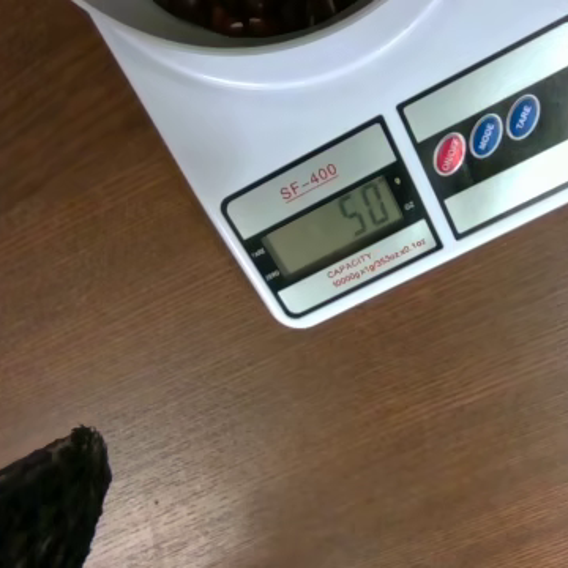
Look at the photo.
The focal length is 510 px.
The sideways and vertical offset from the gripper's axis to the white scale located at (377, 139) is 8 mm to the right and 38 mm up.
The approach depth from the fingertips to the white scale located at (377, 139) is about 118 mm.
